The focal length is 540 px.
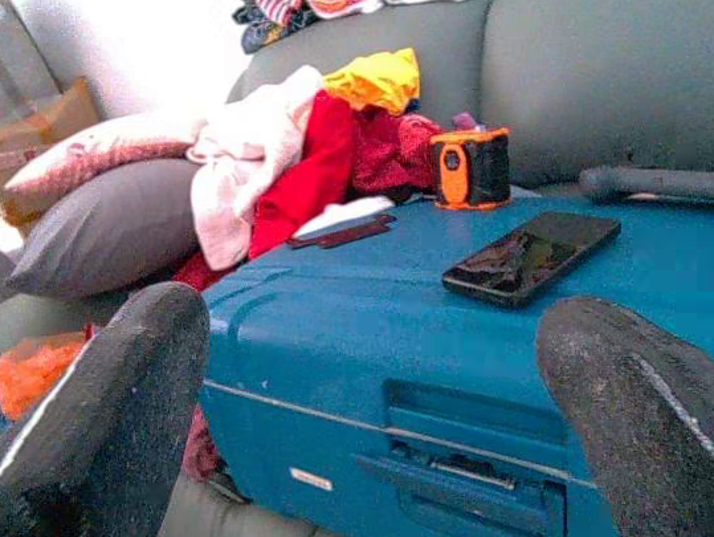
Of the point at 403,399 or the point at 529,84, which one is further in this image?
the point at 529,84

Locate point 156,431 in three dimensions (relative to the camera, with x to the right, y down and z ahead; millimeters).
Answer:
(-28, 23, 75)

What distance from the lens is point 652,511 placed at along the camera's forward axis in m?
0.072

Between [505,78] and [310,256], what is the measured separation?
0.465 meters

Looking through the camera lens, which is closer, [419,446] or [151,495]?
[151,495]

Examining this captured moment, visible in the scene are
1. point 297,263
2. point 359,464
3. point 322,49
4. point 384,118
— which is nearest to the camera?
point 359,464

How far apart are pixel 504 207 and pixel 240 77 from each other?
0.831 m

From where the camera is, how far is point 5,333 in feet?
2.891

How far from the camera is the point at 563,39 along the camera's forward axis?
2.539 ft

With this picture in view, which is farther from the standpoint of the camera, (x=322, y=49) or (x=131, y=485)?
(x=322, y=49)

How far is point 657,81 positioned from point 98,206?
32.35 inches

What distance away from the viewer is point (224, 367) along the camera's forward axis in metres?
0.508

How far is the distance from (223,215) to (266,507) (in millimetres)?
467

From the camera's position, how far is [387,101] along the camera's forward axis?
83.8 cm

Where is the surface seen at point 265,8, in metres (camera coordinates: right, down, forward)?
(-0.187, -0.529, 1.091)

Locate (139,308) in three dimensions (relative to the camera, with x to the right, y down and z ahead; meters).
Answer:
(-0.034, 0.006, 0.083)

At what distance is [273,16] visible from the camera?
1.096 meters

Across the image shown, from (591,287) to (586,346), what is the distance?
351mm

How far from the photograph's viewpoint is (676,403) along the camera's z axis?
6.6 cm

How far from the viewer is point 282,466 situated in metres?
0.527

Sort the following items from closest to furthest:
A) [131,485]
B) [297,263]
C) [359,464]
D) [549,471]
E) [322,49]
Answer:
[131,485]
[549,471]
[359,464]
[297,263]
[322,49]

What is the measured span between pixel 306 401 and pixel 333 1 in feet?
2.759

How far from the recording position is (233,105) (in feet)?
3.161
